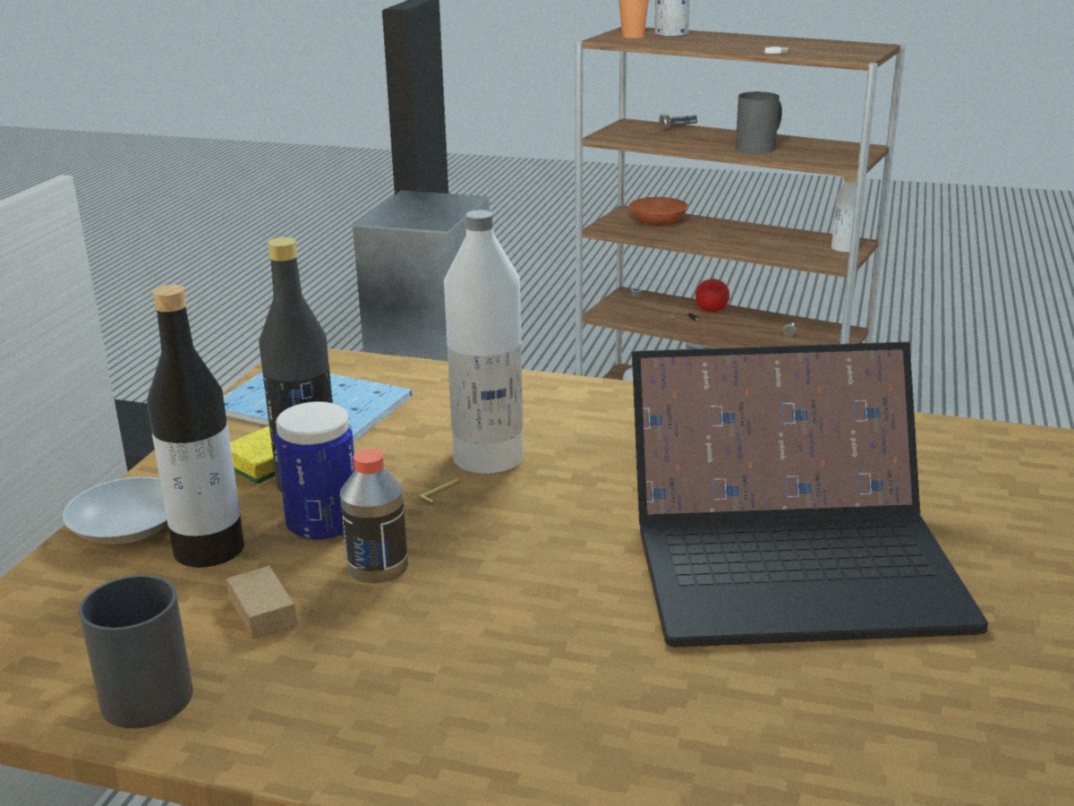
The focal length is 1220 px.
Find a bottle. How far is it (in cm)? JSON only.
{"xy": [484, 352], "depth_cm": 140.9}
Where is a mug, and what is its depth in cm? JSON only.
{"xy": [138, 654], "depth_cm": 104.4}
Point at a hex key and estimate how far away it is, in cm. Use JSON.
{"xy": [436, 491], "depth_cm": 143.5}
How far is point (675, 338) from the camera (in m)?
2.776
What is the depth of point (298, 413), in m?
1.332
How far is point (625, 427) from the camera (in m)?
1.582
